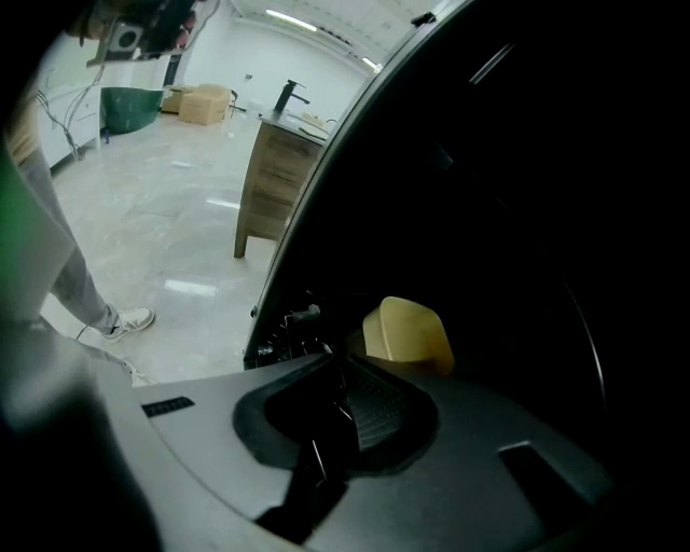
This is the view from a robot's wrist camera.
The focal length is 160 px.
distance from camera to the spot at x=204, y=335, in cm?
Roughly 55.7cm.
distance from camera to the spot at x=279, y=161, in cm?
Roughly 51.4cm.
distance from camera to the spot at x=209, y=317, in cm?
Roughly 61.0cm.
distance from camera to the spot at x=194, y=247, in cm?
Roughly 72.1cm.
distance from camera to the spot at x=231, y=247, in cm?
Roughly 86.4cm.
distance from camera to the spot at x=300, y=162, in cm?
Roughly 54.5cm.
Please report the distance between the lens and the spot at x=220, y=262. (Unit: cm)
Roughly 77.5cm.
